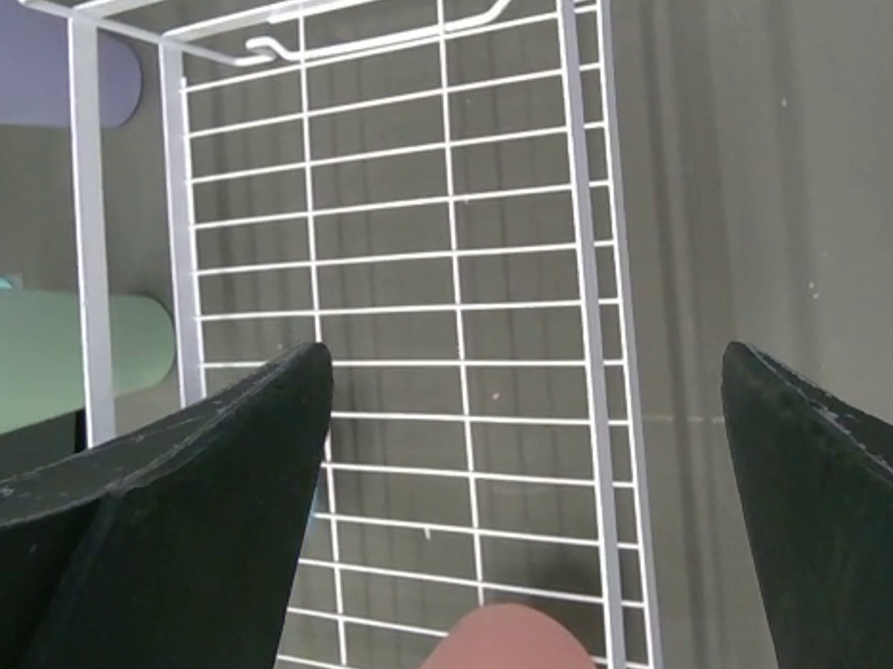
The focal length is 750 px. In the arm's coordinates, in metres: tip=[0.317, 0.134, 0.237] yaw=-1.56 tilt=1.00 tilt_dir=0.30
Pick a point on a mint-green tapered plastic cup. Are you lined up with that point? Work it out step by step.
Mint-green tapered plastic cup: at (6, 346)
Spot straight below the gripper: (724, 328)
Offset right in the picture ≈ -0.340 m
Offset up in the picture ≈ -0.012 m
Picture right, in the arm's axes = (cos(yaw), sin(yaw)) = (cos(-1.56), sin(-1.56)) = (0.011, -1.000)
Picture up, in the arm's axes = (-sin(yaw), cos(yaw)) = (1.000, 0.011)
Move = offset right × picture right + offset up × picture up = -0.340 × (0.011, -1.000) + (-0.012) × (1.000, 0.011) = (-0.016, 0.340) m
New position = tip + move = (0.317, 0.134) + (-0.016, 0.340) = (0.301, 0.474) m
Distance to move = √((-0.016)² + 0.340²) = 0.340 m
Lined up (within 0.02 m)? 0.340 ≥ 0.02, so no
